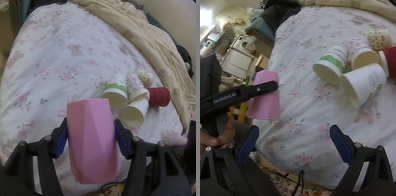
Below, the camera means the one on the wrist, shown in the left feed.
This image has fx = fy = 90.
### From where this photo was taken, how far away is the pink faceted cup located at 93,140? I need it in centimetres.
That's 7.9cm.

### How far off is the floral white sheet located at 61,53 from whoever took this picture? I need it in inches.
Approximately 9.6in.

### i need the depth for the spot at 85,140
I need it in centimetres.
Close to 7.9cm.

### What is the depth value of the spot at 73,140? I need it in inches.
Maybe 3.3in.

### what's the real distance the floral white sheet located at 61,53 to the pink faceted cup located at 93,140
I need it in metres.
0.264m or so.

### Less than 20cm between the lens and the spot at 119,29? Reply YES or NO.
NO

